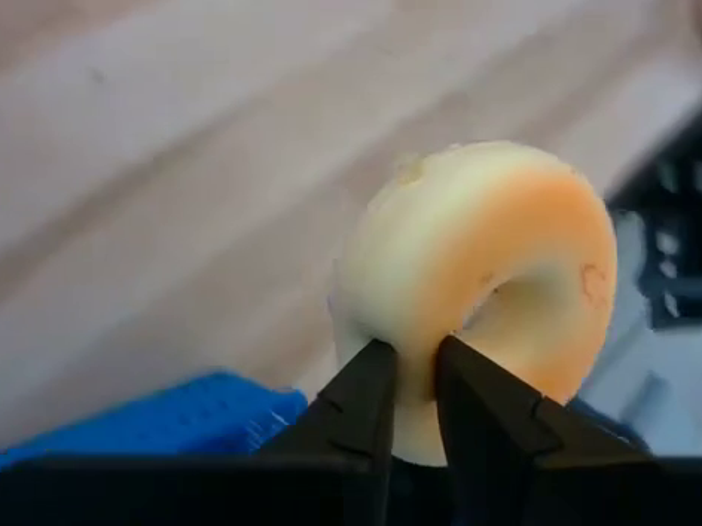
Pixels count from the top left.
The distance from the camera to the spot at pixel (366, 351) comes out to 3.7 inches.
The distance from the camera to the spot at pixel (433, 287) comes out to 3.8 inches.
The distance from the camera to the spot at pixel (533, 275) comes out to 4.4 inches.
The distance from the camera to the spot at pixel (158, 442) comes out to 6.5 inches.
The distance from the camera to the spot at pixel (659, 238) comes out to 51.8 inches.
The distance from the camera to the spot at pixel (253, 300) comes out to 8.6 inches.
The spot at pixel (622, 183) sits 14.3 inches from the camera.
